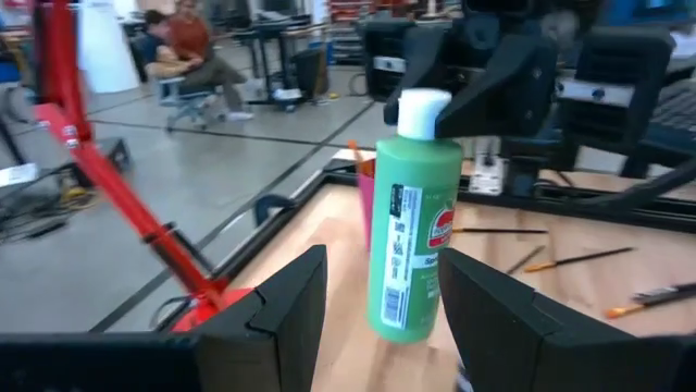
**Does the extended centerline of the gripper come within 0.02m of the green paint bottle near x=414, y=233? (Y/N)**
N

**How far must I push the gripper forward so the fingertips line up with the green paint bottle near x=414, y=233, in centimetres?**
8.2

